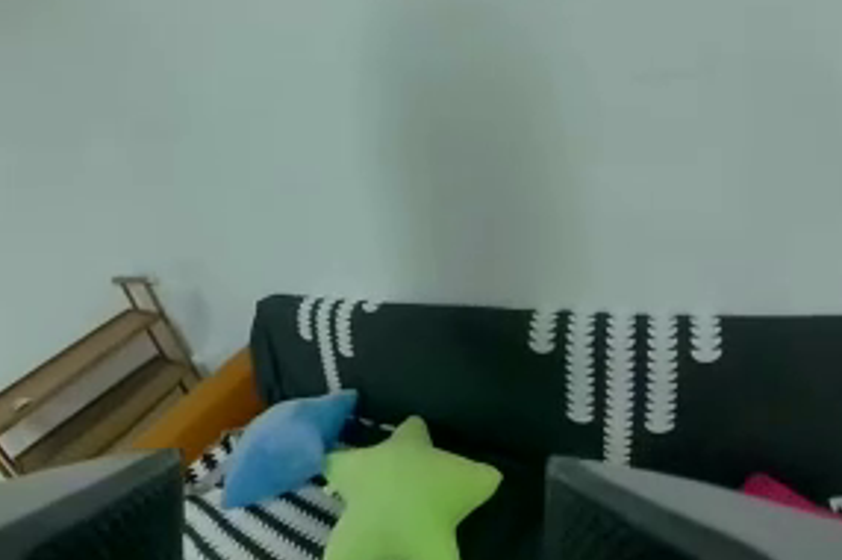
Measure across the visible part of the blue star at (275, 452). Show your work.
Physical size ≈ 30.0 cm
Opposite edges: (225, 478), (351, 414)
Apparent size = √((351 - 225)² + (478 - 414)²) = 141 px
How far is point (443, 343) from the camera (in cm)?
86.4
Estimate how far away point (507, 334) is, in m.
0.776
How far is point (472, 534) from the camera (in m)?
0.680
